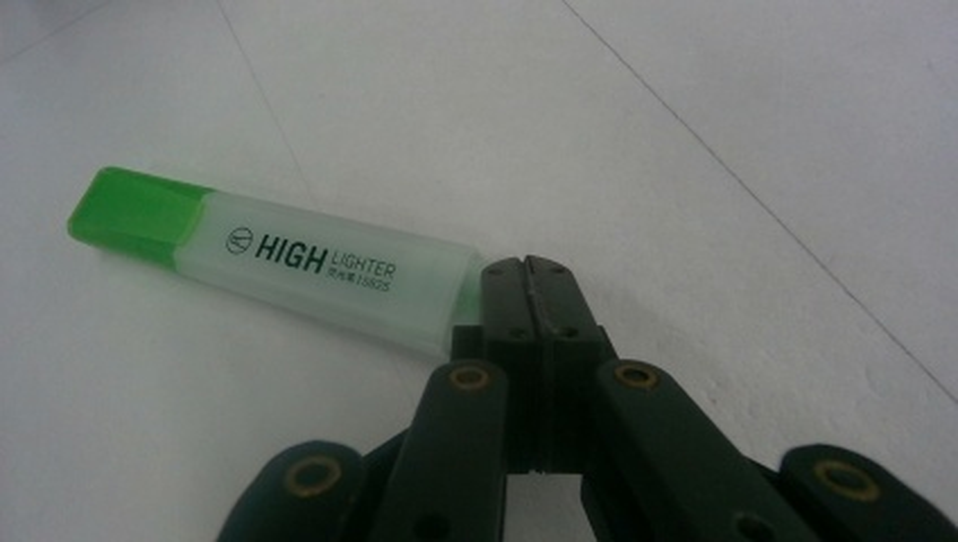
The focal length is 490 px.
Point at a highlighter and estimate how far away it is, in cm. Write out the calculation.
Pixel: (283, 265)
Opposite edges: (262, 299), (292, 209)
Size in the image = √((292 − 262)² + (299 − 209)²) = 95 px
True size ≈ 2.4 cm
Distance = focal length × true size / size in the image = 490 × 2.4 / 95 = 12.4 cm
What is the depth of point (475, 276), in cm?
9.5
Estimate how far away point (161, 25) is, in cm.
17.3
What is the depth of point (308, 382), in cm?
11.9
